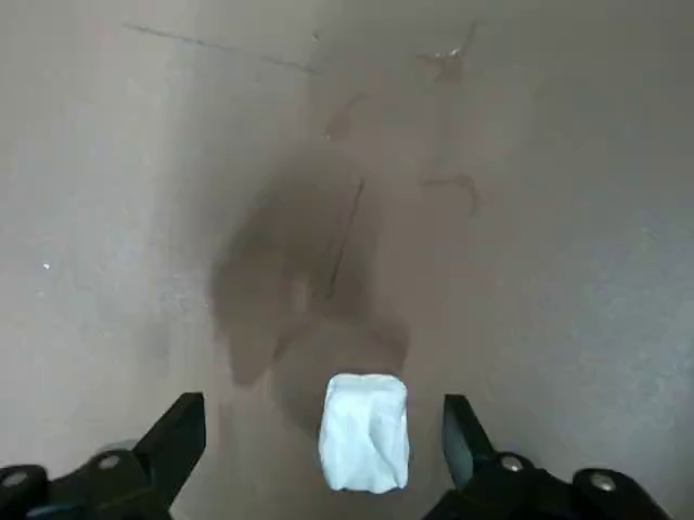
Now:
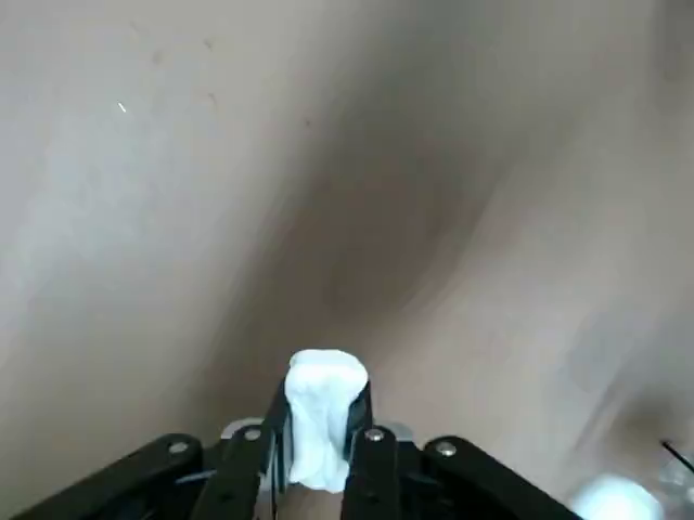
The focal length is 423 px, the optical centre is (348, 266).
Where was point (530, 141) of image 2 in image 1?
out of view
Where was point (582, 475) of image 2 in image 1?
out of view
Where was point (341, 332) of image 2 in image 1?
out of view
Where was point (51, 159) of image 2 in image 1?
[138, 348]
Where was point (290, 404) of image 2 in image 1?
on the gripper
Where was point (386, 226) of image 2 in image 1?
out of view
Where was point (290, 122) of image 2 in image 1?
[638, 184]
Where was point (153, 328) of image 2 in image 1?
out of view
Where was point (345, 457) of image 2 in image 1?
moved
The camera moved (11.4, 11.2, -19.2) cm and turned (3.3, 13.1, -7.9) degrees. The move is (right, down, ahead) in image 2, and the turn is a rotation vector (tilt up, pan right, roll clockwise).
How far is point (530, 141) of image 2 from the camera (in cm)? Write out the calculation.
Same point in image 1: out of view, so can't triangulate
Estimated depth ≈ 37.9 cm
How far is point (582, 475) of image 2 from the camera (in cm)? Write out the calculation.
Same point in image 1: out of view, so can't triangulate
Estimated depth ≈ 48.3 cm
